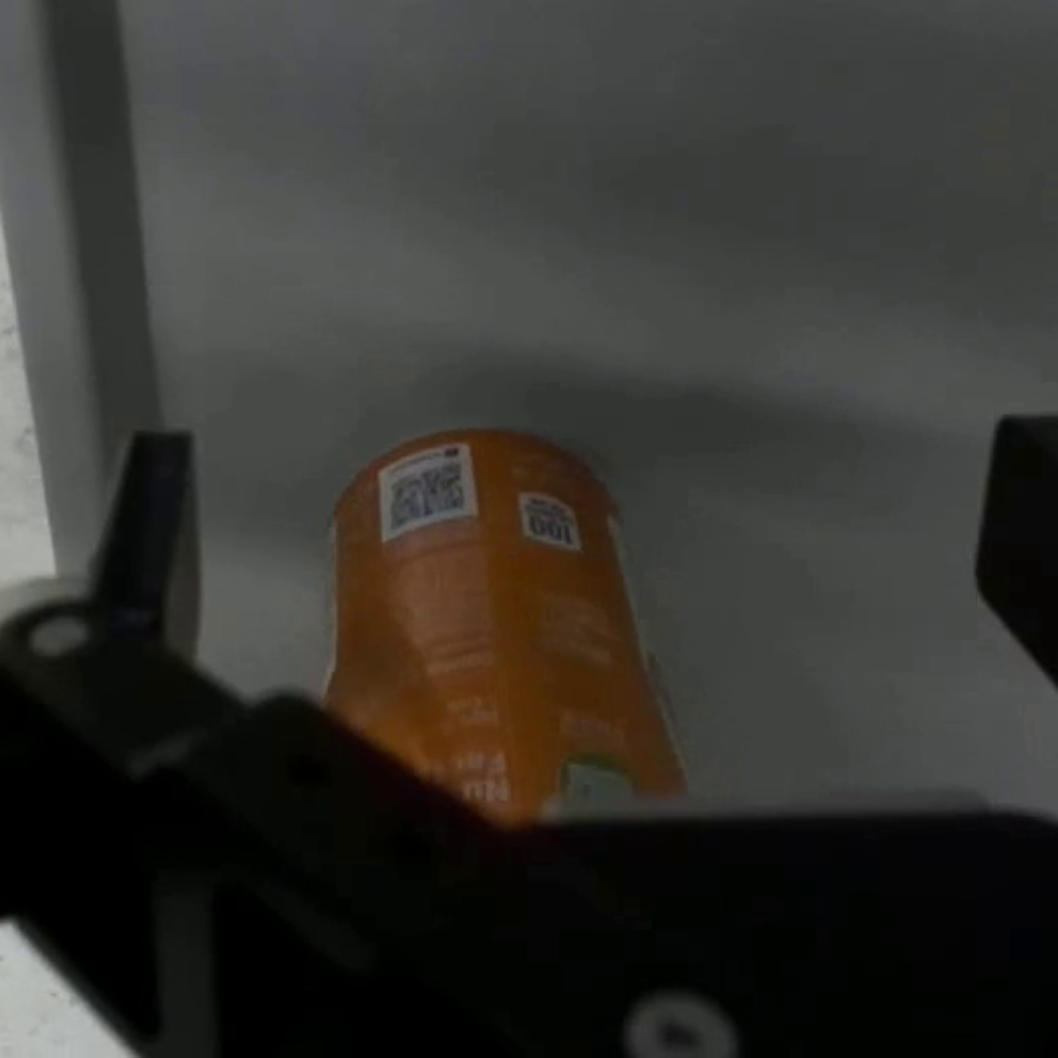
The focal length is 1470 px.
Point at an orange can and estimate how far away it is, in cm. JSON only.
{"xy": [491, 598], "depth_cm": 23.1}
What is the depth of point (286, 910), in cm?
8.4
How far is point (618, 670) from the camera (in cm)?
22.4
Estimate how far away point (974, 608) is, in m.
0.30
